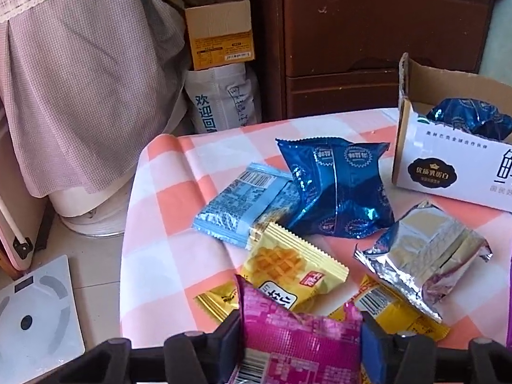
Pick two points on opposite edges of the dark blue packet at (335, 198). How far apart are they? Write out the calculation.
Real size ≈ 7.3 cm
Opposite edges: (334, 137), (336, 237)
Size in pixels = √((336 - 334)² + (237 - 137)²) = 100 px
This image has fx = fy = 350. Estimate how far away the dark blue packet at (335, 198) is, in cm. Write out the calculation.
Depth = focal length · real size / size in pixels = 350 · 7.3 / 100 = 25.6 cm
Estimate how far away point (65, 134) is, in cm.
46.6
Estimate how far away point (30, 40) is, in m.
0.354
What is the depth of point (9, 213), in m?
0.525
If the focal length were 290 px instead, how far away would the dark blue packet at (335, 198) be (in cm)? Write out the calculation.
Depth = focal length · real size / size in pixels = 290 · 7.3 / 100 = 21.2 cm
